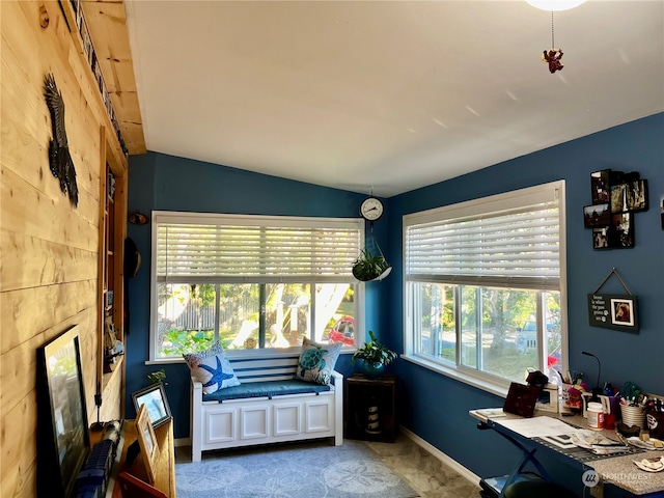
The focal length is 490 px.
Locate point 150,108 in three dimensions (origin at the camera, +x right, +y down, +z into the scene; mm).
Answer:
(-1168, -907, 3129)

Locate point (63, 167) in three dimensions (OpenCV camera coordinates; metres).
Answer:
(-0.92, -0.28, 1.66)

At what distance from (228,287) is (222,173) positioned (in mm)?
1085

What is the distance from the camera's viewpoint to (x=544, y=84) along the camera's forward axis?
2.16 metres

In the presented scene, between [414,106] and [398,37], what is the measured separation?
2.43ft

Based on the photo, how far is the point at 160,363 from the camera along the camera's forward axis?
171 inches

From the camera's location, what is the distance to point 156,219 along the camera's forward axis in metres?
4.38

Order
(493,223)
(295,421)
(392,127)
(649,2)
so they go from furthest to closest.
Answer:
(295,421) > (493,223) > (392,127) > (649,2)

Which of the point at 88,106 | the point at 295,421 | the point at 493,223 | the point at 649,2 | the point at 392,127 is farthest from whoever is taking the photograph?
the point at 295,421

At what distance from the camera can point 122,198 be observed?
13.6ft

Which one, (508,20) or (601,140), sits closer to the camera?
(508,20)

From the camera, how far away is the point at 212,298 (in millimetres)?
4578

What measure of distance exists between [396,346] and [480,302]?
135 centimetres

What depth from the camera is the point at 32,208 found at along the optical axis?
133 cm

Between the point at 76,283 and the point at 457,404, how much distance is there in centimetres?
297

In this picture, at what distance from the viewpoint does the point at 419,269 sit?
448 centimetres

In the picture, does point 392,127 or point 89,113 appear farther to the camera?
point 392,127

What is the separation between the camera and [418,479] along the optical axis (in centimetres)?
367

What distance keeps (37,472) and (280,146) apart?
2.74 m

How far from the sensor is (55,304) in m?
1.64

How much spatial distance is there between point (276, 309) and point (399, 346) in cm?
127

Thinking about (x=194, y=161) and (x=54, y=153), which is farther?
(x=194, y=161)

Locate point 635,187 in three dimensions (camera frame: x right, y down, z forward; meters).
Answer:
(1.52, -0.31, 2.44)
